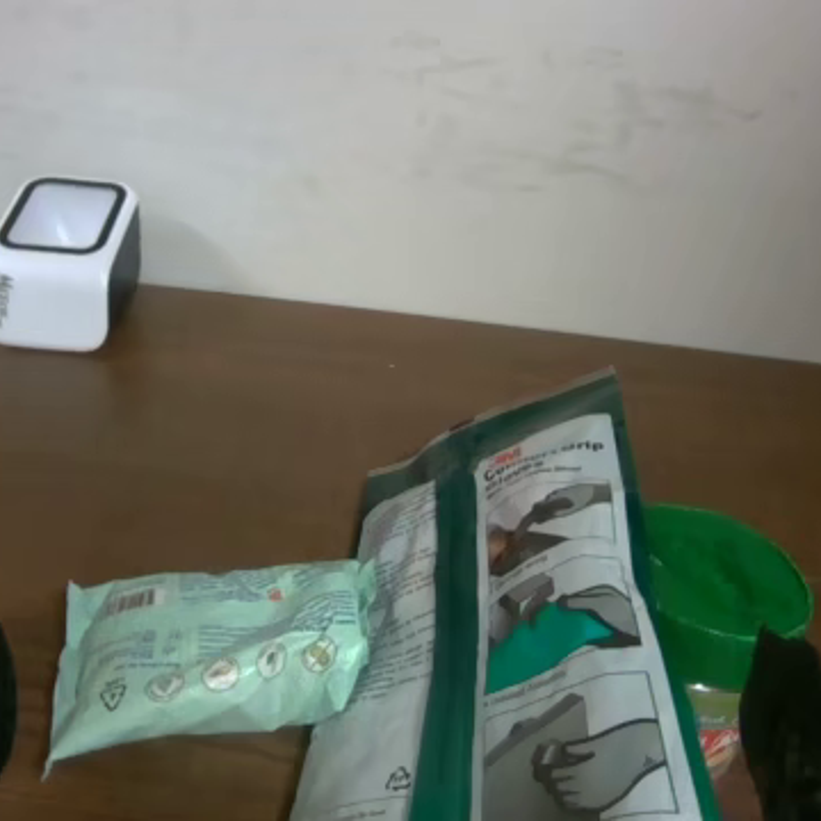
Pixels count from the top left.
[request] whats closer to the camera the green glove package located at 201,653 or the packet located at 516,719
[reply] packet
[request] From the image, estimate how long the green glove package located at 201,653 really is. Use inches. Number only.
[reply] 4.5
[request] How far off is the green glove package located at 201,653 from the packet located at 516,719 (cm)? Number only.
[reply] 11.6
